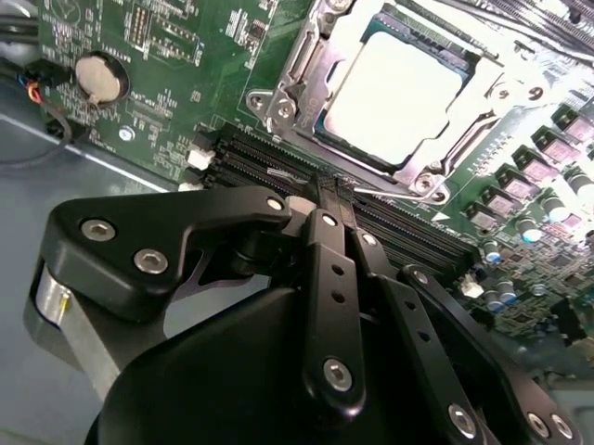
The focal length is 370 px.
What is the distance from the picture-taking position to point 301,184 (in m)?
0.177

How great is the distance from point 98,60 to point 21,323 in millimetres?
106

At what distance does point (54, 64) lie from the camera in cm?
16.2

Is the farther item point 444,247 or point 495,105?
point 444,247

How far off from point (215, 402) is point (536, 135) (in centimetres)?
15.6

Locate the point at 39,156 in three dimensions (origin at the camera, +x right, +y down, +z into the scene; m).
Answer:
(-0.115, -0.029, 0.164)

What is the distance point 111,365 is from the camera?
6.2 cm

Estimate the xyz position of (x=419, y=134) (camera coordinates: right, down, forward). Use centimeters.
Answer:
(5.0, -3.5, 14.8)

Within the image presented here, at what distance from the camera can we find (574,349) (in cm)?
18.6

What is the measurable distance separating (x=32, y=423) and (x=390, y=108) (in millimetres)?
159

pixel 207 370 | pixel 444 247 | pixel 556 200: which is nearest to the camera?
pixel 207 370

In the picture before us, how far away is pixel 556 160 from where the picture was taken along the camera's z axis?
5.76 inches

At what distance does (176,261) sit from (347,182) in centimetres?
10.5

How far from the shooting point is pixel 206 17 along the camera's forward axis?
14.1 cm

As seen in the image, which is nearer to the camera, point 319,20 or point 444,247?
point 319,20

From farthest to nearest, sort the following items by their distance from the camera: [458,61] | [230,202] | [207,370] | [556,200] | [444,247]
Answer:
[444,247] > [556,200] > [458,61] > [230,202] > [207,370]

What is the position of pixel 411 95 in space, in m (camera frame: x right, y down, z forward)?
(0.044, -0.047, 0.138)

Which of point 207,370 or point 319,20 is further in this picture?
point 319,20

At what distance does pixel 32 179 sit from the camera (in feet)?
0.529

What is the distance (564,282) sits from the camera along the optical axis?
0.630 feet

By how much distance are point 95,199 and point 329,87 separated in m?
0.098

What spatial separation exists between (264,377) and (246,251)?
0.047 metres

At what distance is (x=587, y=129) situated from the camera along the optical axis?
137 millimetres
